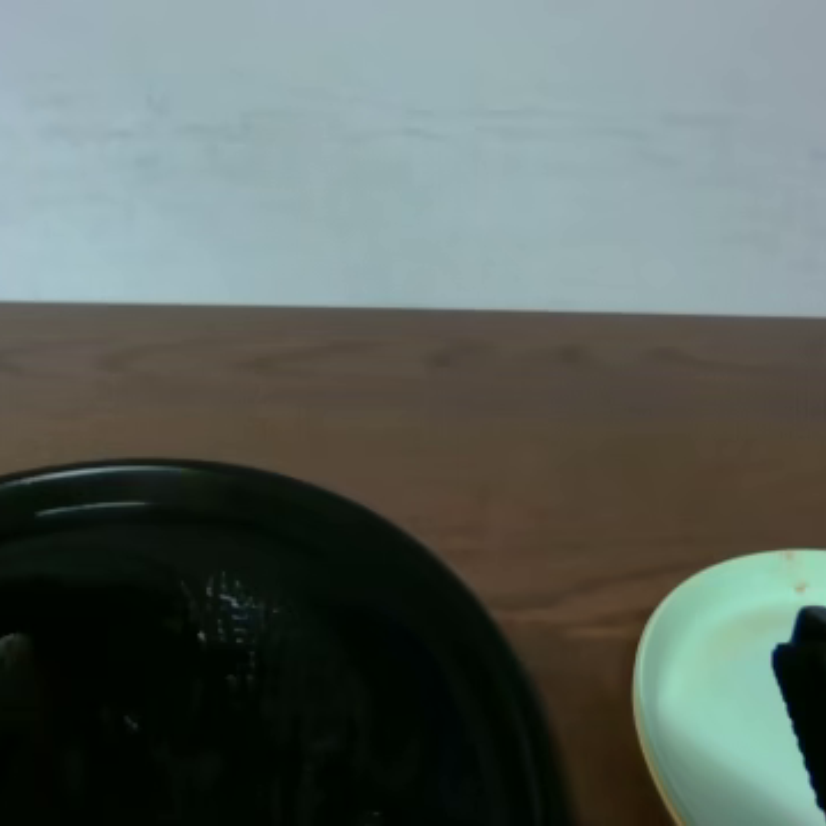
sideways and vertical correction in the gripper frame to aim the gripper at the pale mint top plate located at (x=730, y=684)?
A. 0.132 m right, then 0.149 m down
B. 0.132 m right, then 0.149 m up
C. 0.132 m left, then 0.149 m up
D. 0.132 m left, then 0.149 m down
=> A
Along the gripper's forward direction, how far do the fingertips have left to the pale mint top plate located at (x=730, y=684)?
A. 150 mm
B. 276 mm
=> A
